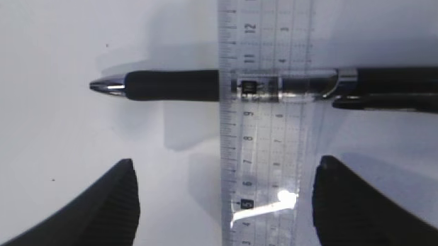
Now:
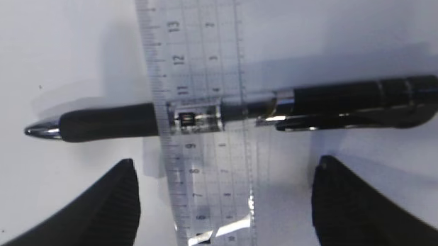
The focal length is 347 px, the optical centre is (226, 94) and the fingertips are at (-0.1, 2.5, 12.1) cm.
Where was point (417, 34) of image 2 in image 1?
out of view
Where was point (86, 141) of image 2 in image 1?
[149, 100]
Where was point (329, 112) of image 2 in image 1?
[391, 94]
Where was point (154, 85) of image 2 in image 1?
[222, 51]
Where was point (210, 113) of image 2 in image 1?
[273, 83]
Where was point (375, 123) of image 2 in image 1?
[435, 109]
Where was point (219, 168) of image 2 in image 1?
[273, 137]
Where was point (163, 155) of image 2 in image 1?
[220, 120]
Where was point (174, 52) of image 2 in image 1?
[247, 20]
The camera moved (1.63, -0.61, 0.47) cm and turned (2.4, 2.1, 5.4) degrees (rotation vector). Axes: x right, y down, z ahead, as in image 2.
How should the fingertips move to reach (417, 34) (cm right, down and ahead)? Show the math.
Match in image 1: out of view, so can't triangulate
Depth ≈ 10.6 cm
Right of the camera = (x − centre x) × depth ÷ focal length = (417 − 226) × 10.6 ÷ 347 = 5.8 cm
Down from the camera = (y − centre y) × depth ÷ focal length = (34 − 94) × 10.6 ÷ 347 = -1.8 cm
Offset = (right, down, depth) − fingertips = (5.8, -1.8, 10.6) − (-0.1, 2.5, 12.1) = (5.9, -4.3, -1.5) cm
Between the fingers? no
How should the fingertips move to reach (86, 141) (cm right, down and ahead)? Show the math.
Match in image 1: (149, 100)
Lens distortion: small
Without the rotation = (149, 100) rotated by (-2.4, -2.1, -5.4) degrees = (137, 123)
Disparity in x = 137 − 86 = 51 px
Pixels from centre = 137 − 226 = -89 px
Depth = (focal length × move right − pixels from centre × move ahead) ÷ disparity = (347 × 1.63 − (-89) × 0.47) ÷ 51 = (565.61 − (-41.83)) ÷ 51 = 607.44 ÷ 51 = 11.9 cm
Right of the camera = (x − centre x) × depth ÷ focal length = (86 − 226) × 11.9 ÷ 347 = -4.8 cm
Down from the camera = (y − centre y) × depth ÷ focal length = (141 − 94) × 11.9 ÷ 347 = 1.6 cm
Offset = (right, down, depth) − fingertips = (-4.8, 1.6, 11.9) − (-0.1, 2.5, 12.1) = (-4.7, -0.9, -0.2) cm
Between the fingers? maybe
